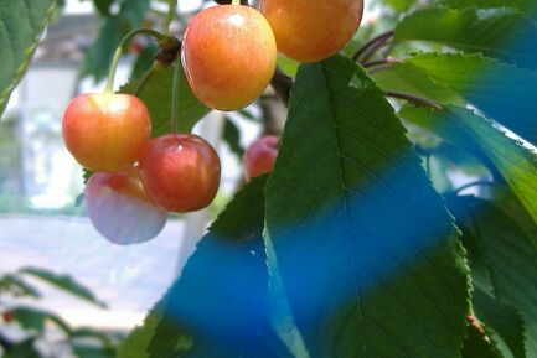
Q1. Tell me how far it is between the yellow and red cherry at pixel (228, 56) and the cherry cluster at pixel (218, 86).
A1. about 0.8 cm

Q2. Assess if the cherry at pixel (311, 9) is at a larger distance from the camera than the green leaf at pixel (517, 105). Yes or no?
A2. no

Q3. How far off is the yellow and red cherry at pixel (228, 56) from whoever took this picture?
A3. about 25.7 cm

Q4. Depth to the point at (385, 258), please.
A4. about 26.6 cm

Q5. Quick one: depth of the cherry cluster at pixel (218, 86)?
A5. about 26.2 cm

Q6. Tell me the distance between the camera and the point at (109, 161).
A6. about 28.9 cm

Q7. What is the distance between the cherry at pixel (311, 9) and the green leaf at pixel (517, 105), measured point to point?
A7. about 7.7 cm

